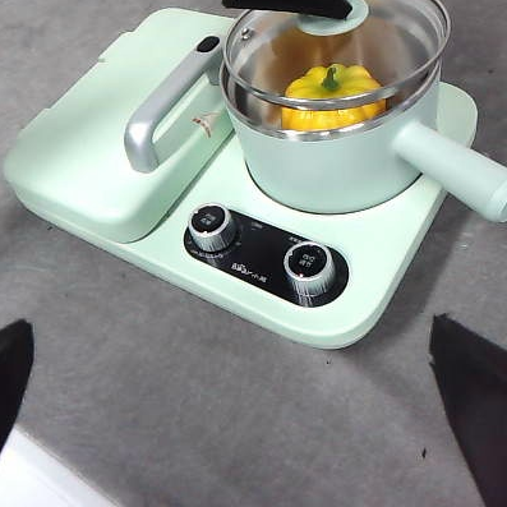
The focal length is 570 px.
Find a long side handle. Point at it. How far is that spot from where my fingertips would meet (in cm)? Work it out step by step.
Where the fingertips would meet: at (235, 337), depth ≈ 12.3 cm
Long side handle: at (202, 60), depth ≈ 47.1 cm
Ahead = object depth - fingertip depth = 47.1 - 12.3 = 34.8 cm
Right of the fingertips ≈ -2.5 cm
Down from the fingertips ≈ -14.3 cm
Distance = √(ahead² + right² + down²) = √(34.8² + (-2.5)² + (-14.3)²) = 37.7 cm
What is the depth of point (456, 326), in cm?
11.4
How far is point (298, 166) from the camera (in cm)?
39.5
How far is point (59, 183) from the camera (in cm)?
47.6
